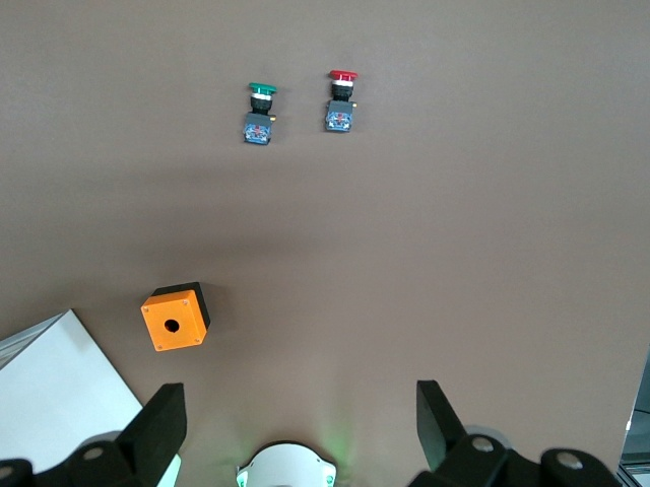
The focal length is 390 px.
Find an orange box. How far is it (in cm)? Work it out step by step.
Position in the image: (175, 314)
Endpoints: (169, 286), (182, 347)
Apparent size = √((182 - 169)² + (347 - 286)²) = 62 px
Real size ≈ 9.7 cm
Distance from the camera = focal length · real size / apparent size = 390 · 9.7 / 62 = 61.0 cm
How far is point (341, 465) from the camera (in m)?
0.769
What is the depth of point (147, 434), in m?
0.118
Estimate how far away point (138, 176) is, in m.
0.573
